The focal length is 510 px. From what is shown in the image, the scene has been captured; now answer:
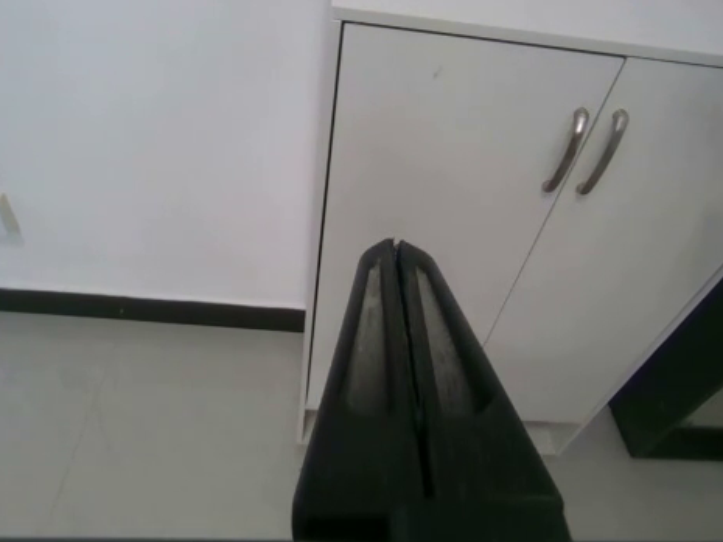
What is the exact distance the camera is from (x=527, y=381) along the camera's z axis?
781mm

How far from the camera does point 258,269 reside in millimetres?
964

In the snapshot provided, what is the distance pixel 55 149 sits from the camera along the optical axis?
77.9cm

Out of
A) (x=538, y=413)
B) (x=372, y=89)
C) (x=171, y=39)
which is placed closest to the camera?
(x=372, y=89)

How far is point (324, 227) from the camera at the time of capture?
52.5 centimetres

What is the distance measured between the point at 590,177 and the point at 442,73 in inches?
7.50

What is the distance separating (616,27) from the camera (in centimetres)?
43.7

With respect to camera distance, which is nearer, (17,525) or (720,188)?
(720,188)

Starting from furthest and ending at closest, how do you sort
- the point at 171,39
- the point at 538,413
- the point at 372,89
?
the point at 538,413, the point at 171,39, the point at 372,89

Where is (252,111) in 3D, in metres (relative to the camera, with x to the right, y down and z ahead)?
(-0.158, -0.233, 0.741)

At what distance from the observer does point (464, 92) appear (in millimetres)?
434

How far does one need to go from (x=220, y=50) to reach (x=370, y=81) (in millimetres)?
354

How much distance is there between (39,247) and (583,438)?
1.098 metres

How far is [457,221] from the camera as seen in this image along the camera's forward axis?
1.770ft

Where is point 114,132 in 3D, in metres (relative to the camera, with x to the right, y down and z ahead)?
(-0.371, -0.208, 0.760)

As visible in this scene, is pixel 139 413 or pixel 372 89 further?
pixel 139 413

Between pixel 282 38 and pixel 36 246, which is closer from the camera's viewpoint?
pixel 282 38

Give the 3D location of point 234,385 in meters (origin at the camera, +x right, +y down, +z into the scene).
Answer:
(-0.248, 0.223, 0.983)

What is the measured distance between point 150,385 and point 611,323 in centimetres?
80.2

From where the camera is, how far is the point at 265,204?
858mm

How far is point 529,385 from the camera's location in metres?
0.789

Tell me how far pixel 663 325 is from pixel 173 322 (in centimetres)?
87.8

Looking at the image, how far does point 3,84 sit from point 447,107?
64.3 cm
